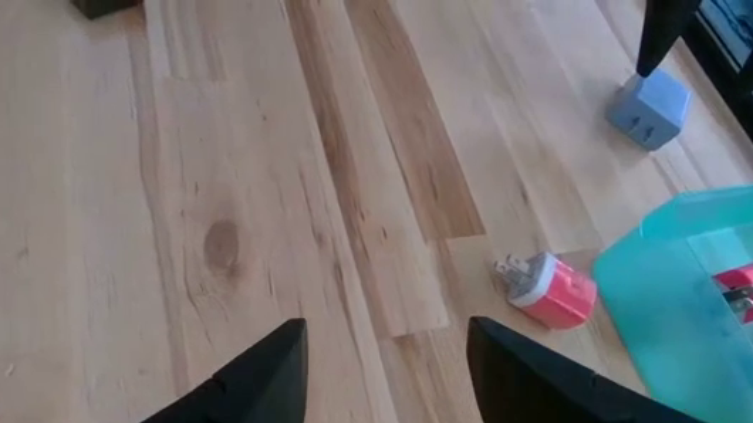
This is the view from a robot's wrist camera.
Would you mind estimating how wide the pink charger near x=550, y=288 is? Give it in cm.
Best guess: 3.4 centimeters.
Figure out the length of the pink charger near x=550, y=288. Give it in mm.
Around 52 millimeters long.
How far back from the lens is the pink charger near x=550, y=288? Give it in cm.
Its depth is about 23.8 centimeters.
